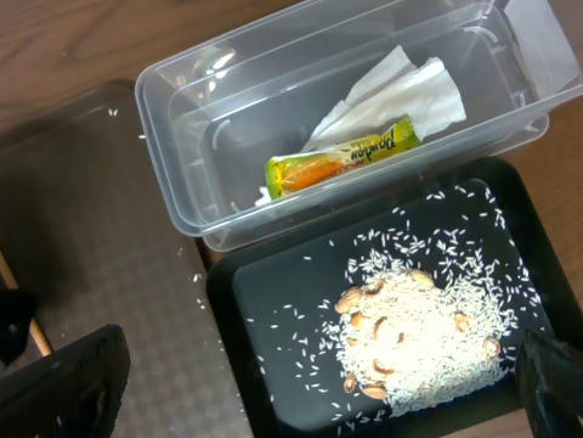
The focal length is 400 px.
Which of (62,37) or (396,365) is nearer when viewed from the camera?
(396,365)

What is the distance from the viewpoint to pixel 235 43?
0.961 feet

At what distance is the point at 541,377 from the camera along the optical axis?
8.1 centimetres

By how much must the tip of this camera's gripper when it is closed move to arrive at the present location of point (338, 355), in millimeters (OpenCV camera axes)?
(35, 83, 243)

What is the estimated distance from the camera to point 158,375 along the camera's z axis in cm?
36.9

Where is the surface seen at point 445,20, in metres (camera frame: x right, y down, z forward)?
(0.140, -0.181, 0.348)

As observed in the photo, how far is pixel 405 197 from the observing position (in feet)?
1.136

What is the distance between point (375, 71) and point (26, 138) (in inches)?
14.16

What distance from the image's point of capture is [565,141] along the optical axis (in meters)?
0.331

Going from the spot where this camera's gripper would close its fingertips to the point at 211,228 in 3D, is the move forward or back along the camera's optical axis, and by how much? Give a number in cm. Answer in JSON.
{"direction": "forward", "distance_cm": 18.5}

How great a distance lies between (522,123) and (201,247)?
299 millimetres

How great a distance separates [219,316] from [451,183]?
0.780 ft

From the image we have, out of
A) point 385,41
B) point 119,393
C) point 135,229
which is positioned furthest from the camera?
point 135,229

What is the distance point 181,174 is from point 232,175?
0.236ft

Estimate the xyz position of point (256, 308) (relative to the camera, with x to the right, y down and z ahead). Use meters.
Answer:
(-0.030, 0.080, 0.357)

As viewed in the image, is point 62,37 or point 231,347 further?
point 62,37

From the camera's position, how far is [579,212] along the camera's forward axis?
1.056 ft

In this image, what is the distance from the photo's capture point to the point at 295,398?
340 millimetres

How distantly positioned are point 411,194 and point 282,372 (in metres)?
0.194

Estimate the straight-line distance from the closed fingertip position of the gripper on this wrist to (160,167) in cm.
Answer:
22.5

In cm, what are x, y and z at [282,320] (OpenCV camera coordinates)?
(-0.7, 9.0, 35.1)

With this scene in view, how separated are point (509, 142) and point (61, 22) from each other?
1.546 ft

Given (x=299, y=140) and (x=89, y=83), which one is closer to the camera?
(x=299, y=140)

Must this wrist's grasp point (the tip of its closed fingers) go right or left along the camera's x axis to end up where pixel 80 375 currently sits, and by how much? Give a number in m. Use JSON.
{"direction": "left", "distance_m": 0.047}

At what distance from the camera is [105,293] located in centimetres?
38.7

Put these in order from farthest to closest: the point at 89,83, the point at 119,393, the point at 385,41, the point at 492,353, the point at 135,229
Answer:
the point at 89,83
the point at 135,229
the point at 385,41
the point at 492,353
the point at 119,393

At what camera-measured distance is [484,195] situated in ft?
1.097
